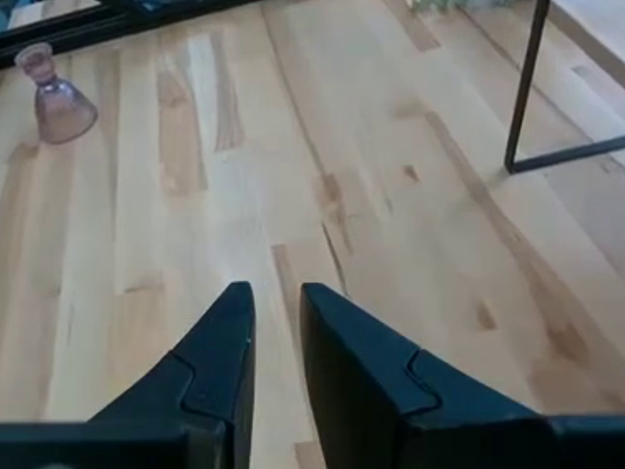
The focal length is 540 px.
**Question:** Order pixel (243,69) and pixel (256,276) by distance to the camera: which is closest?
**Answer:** Pixel (256,276).

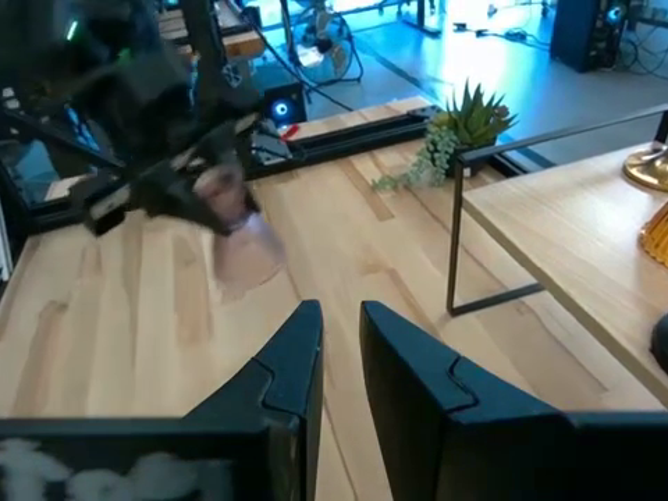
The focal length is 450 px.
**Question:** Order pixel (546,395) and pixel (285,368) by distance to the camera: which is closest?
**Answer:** Pixel (285,368).

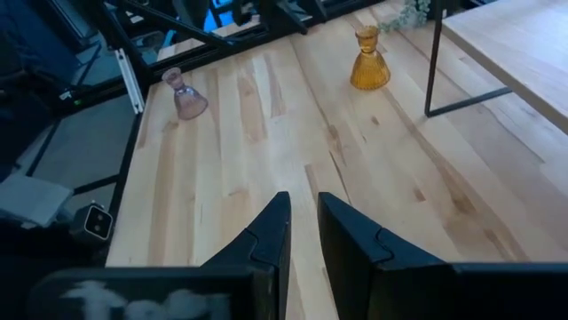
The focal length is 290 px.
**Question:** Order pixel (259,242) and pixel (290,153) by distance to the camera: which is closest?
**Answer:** Pixel (259,242).

